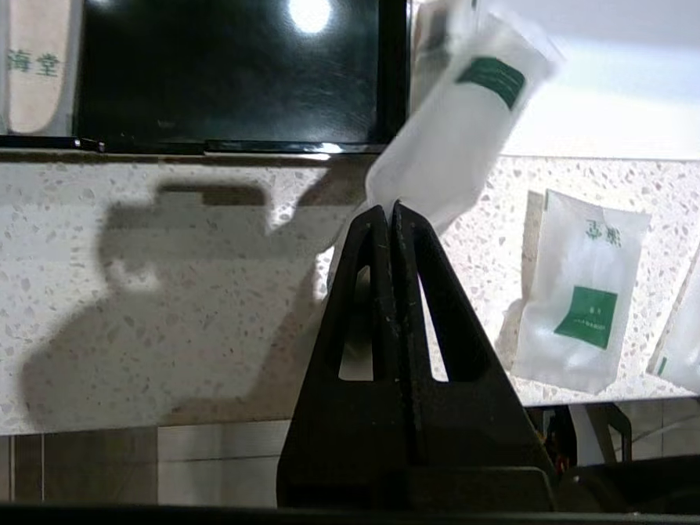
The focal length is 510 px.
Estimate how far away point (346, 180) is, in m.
0.244
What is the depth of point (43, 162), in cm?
22.4
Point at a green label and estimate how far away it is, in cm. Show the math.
Position in the image: (587, 320)
Opposite edges: (580, 339), (597, 289)
Size in pixels = sqrt((597 - 580)^2 + (339 - 289)^2) = 53 px
Physical size ≈ 2.6 cm
Depth = focal length * physical size / size in pixels = 510 * 2.6 / 53 = 25.0 cm
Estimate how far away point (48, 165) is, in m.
0.224
